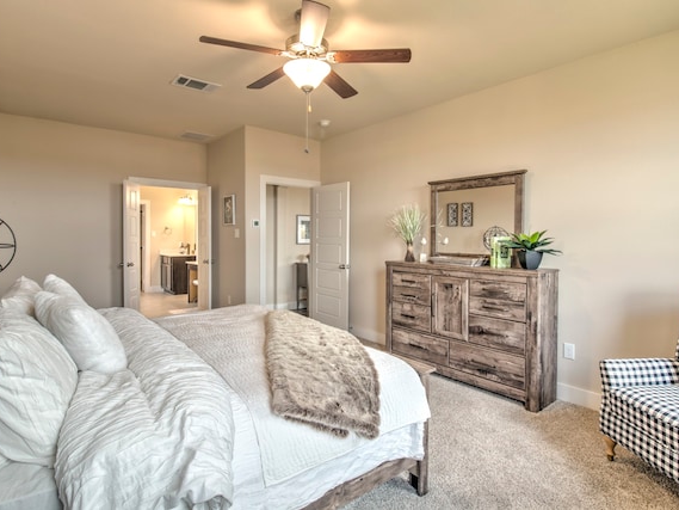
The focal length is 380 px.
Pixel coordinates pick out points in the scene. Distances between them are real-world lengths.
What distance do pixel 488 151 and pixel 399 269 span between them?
137cm

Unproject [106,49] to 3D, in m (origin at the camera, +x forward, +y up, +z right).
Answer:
(2.75, 1.52, -1.72)

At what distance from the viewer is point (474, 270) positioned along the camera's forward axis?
126 inches

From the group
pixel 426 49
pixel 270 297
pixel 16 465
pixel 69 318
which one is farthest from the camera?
pixel 270 297

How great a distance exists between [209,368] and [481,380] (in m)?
2.43

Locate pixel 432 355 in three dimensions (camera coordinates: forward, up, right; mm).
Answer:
(3518, -921, 850)

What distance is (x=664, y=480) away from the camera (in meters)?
2.10

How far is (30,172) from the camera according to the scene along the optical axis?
431 centimetres

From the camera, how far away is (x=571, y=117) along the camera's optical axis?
306 cm

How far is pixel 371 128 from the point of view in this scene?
464cm

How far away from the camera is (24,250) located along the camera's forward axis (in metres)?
4.28

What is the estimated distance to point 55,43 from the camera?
104 inches

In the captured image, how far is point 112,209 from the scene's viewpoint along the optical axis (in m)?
4.86

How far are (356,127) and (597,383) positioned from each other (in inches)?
141

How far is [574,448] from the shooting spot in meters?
2.41

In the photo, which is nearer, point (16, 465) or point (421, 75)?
point (16, 465)

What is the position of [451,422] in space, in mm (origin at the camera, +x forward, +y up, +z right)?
(2701, -1175, 786)

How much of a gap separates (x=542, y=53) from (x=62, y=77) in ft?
12.8

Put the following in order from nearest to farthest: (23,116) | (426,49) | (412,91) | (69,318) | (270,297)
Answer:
(69,318), (426,49), (412,91), (23,116), (270,297)

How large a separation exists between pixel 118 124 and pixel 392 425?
475 centimetres

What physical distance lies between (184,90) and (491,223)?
3.12 m

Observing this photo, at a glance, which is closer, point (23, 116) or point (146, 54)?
point (146, 54)

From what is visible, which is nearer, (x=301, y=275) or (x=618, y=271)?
(x=618, y=271)
